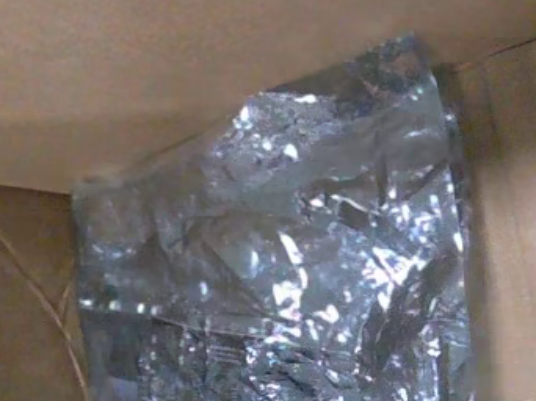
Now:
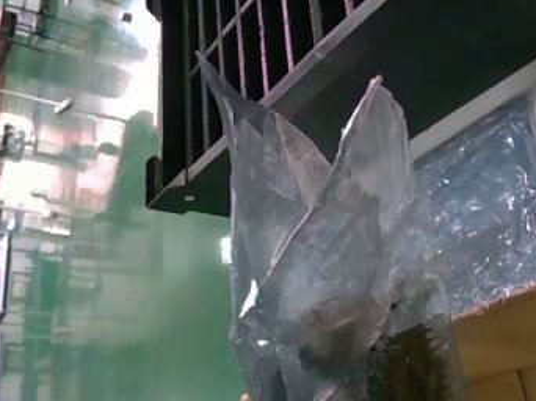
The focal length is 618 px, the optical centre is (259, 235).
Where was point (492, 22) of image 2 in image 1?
out of view
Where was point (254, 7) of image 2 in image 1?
out of view
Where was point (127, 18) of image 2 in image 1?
out of view
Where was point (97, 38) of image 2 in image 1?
out of view
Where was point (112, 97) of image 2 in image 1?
out of view
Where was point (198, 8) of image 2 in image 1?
out of view
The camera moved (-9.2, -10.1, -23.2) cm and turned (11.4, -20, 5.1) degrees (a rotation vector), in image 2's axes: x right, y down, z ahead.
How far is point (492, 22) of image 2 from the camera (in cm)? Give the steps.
Same point in image 1: out of view, so can't triangulate
Depth by eye ~ 40.9 cm
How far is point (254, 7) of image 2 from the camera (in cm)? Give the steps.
Same point in image 1: out of view, so can't triangulate
Depth by eye ~ 60.9 cm
